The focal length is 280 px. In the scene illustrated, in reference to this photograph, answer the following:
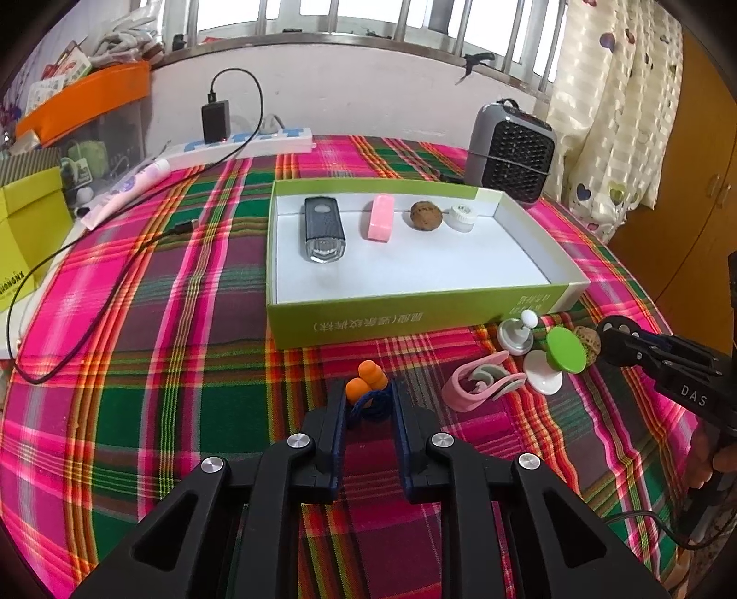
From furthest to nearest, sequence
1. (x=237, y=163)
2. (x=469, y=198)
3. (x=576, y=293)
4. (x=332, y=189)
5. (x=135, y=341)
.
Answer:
(x=237, y=163), (x=469, y=198), (x=332, y=189), (x=576, y=293), (x=135, y=341)

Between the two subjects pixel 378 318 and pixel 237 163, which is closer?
pixel 378 318

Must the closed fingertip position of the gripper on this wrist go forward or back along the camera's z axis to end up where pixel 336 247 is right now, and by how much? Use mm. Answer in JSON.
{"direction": "forward", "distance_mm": 57}

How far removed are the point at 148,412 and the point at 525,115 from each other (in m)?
0.433

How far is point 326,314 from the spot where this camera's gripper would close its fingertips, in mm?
40

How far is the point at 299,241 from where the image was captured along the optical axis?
8.26 inches

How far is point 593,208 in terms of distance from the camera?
57.5 cm

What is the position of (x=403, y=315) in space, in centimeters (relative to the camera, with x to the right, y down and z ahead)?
(1.8, 0.1, 14.9)

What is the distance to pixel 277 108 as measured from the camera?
42.8 cm

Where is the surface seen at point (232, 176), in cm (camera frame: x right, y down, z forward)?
(-16.9, -16.9, 29.4)

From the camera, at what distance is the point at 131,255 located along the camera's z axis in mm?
184

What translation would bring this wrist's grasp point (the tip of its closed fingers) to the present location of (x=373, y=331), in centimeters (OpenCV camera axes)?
(0.3, -2.5, 2.3)

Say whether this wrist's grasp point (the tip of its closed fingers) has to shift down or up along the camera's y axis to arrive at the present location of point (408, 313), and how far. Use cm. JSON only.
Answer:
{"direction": "up", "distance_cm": 3.5}

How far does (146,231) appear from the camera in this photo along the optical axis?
20.6 cm

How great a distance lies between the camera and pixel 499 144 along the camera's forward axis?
0.258m

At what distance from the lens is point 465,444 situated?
2.87 inches

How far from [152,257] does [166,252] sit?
0.014m

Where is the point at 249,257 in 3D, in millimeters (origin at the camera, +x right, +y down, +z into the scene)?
(-88, -41, 194)

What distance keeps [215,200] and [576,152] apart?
2.736 ft

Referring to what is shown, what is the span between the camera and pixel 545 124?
0.782ft

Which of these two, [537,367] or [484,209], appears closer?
[537,367]

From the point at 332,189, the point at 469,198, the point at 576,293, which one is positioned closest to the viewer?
the point at 576,293

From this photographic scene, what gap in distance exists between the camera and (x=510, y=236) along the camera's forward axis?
0.880 ft

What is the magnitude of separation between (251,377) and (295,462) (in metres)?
0.080

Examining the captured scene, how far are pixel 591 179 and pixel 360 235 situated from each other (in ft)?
2.432

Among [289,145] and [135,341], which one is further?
[289,145]

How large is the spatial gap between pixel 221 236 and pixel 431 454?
8.73 inches
